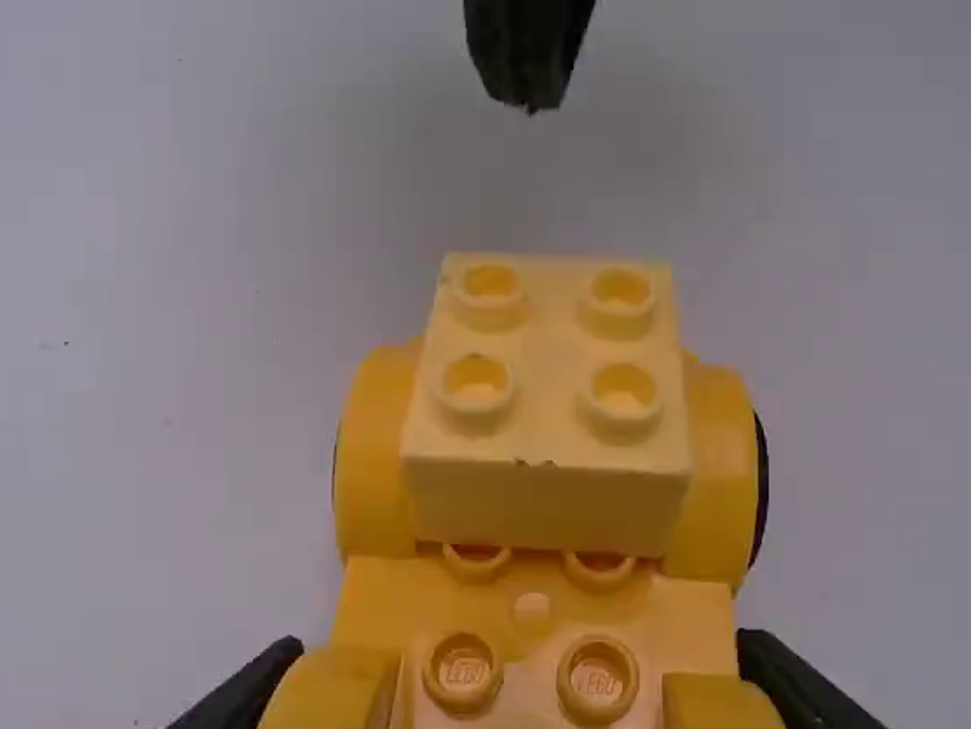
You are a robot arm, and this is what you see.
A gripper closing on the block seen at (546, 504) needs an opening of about 3.1 centimeters.
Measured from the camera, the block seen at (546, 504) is 7.7 centimeters away.
